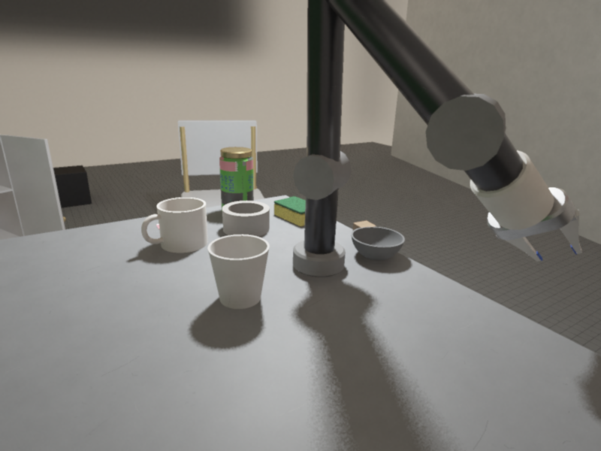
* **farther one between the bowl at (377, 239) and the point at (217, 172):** The point at (217, 172)
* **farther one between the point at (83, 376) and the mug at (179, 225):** The mug at (179, 225)
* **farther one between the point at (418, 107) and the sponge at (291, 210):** The sponge at (291, 210)
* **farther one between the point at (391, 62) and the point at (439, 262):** The point at (439, 262)
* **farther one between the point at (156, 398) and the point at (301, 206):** The point at (301, 206)
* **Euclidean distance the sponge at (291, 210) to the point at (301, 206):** 2.8 centimeters
